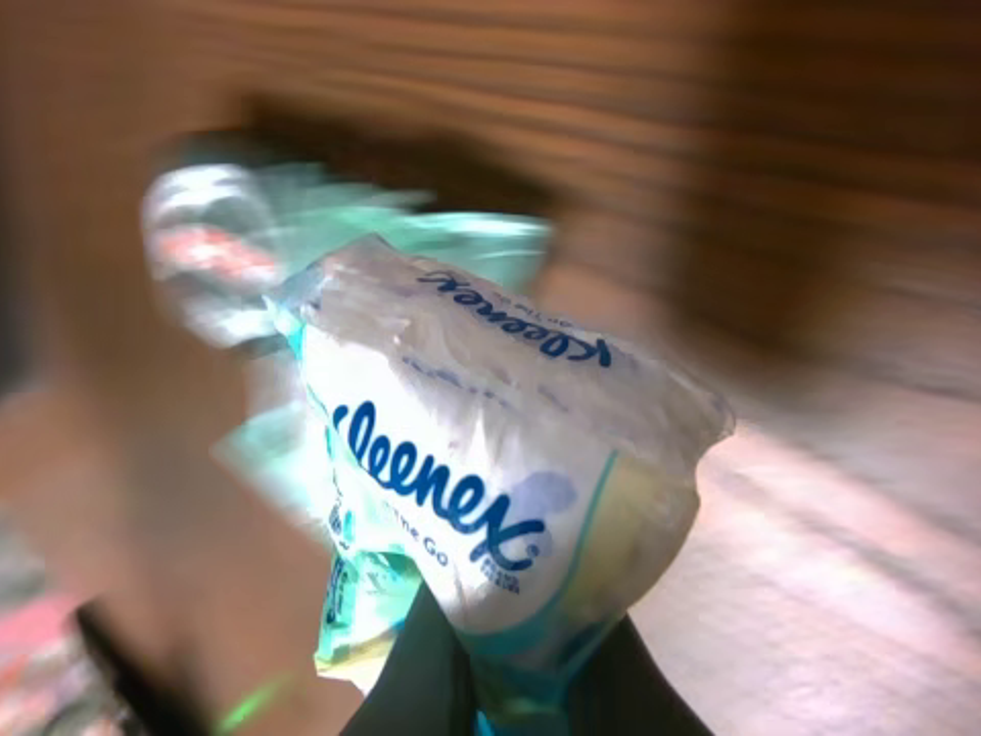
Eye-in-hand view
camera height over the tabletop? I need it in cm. 12.4
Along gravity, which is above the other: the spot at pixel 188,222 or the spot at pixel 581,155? spot at pixel 188,222
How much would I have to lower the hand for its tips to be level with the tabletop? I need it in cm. 6.8
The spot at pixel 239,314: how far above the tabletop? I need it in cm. 2.6
